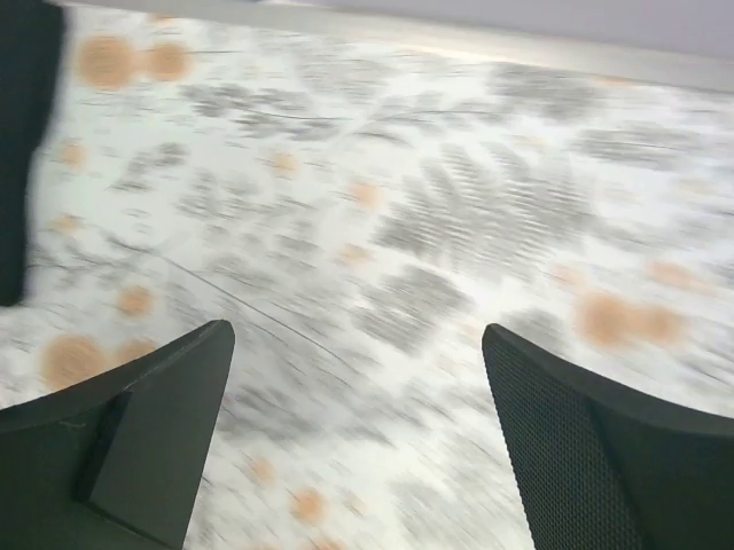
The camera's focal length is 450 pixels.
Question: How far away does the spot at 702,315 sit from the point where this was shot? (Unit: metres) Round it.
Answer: 0.34 metres

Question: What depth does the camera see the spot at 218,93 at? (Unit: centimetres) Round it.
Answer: 31 centimetres

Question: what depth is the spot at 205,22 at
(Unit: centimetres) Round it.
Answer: 31 centimetres

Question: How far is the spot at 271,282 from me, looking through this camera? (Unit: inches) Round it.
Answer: 12 inches

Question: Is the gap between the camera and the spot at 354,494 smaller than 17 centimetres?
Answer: Nope

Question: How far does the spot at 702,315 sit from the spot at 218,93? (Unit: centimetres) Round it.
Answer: 39 centimetres

